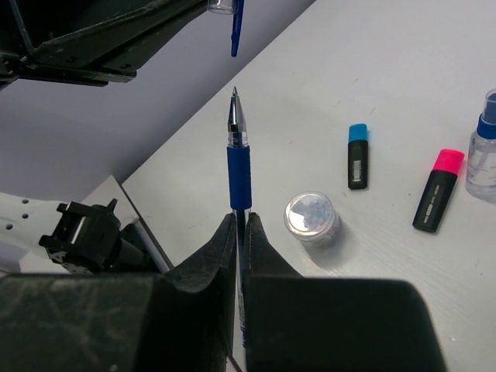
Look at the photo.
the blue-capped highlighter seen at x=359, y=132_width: 2.5 cm
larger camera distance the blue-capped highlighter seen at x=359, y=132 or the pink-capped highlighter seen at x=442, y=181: the blue-capped highlighter
